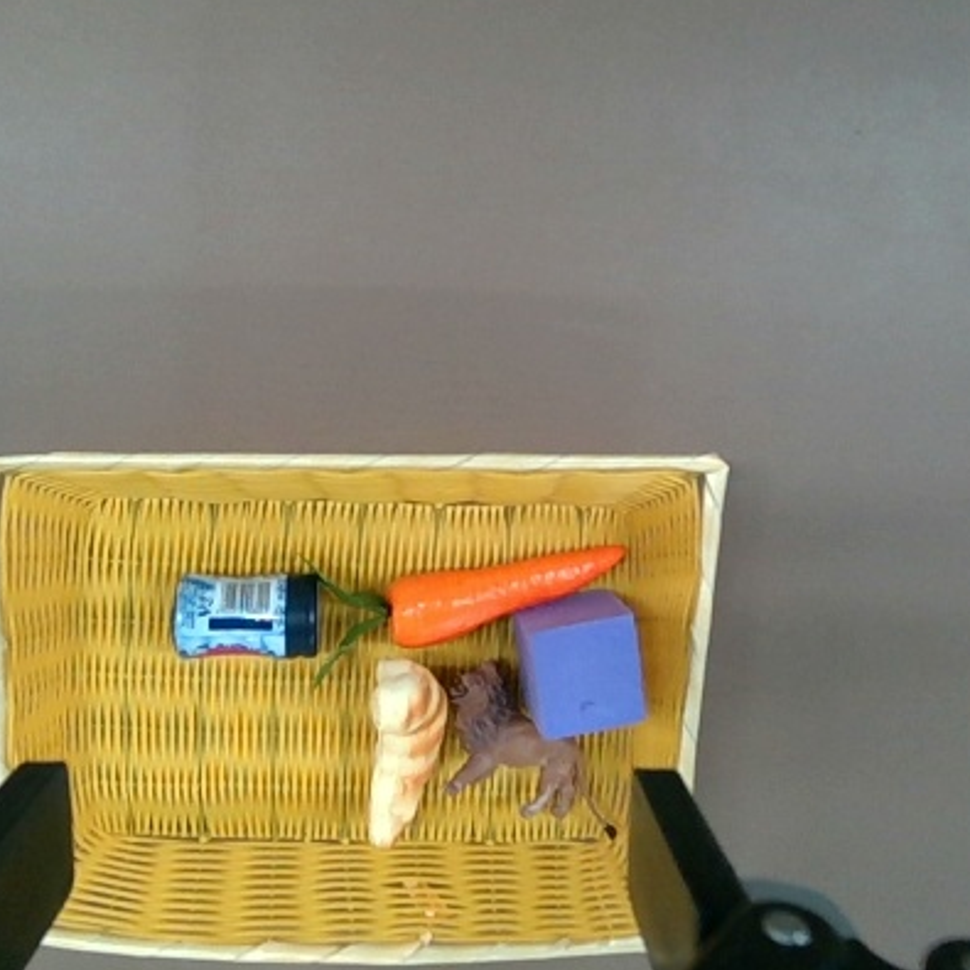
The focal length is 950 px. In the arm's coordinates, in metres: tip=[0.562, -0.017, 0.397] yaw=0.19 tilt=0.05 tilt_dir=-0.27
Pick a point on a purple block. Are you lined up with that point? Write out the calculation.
Purple block: at (578, 647)
Where the gripper would land: (369, 472)
Gap right in the image ≈ 0.109 m
Gap up in the image ≈ -0.098 m
Image right, in the arm's axes = (cos(yaw), sin(yaw)) = (cos(0.19), sin(0.19)) = (0.982, 0.189)
Image up, in the arm's axes = (-sin(yaw), cos(yaw)) = (-0.189, 0.982)
Move = gap right × image right + gap up × image up = 0.109 × (0.982, 0.189) + (-0.098) × (-0.189, 0.982) = (0.126, -0.076) m
Target = tip + move = (0.562, -0.017) + (0.126, -0.076) = (0.688, -0.093) m
Length of the move = √(0.126² + (-0.076)²) = 0.147 m
Lined up (within 0.02 m)? 0.147 ≥ 0.02, so no
